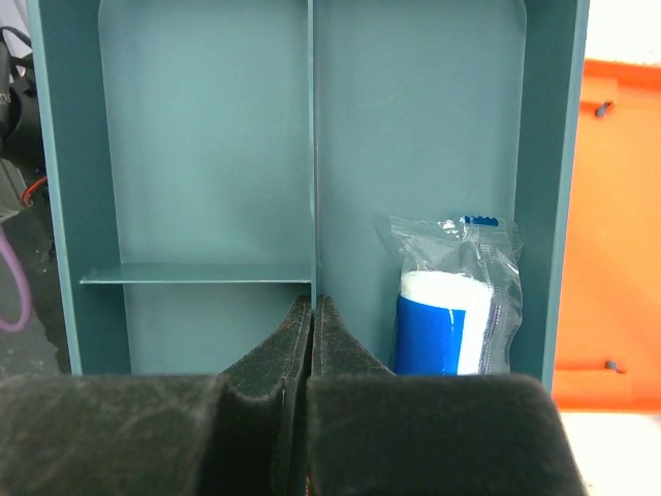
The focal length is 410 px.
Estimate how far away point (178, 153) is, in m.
0.138
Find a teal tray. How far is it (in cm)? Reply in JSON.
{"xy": [232, 142], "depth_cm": 13.8}
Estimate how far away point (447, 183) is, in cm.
14.0
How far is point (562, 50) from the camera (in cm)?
11.4
